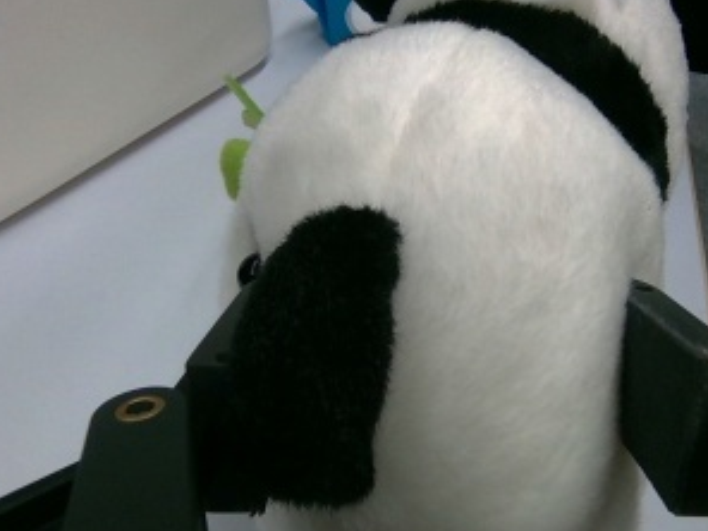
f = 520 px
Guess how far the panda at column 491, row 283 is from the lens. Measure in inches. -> ~2.9 inches
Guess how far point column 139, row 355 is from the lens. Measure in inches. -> ~9.1 inches
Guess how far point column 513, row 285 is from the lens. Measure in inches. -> ~3.0 inches
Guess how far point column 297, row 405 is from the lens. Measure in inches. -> ~2.7 inches
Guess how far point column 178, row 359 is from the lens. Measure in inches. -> ~9.0 inches
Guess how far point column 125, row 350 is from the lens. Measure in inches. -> ~9.2 inches
